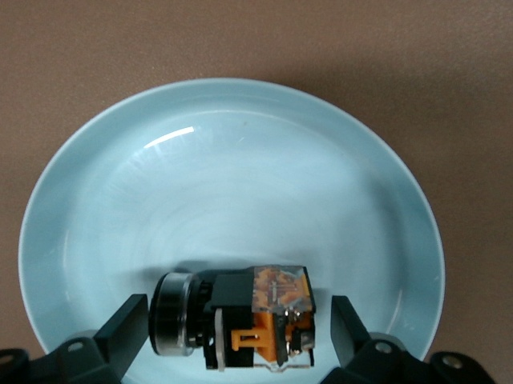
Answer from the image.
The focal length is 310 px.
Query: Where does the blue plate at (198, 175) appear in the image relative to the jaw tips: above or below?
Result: Above
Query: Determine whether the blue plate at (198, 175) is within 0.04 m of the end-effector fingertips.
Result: Nope
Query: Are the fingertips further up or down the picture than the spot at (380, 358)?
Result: Up
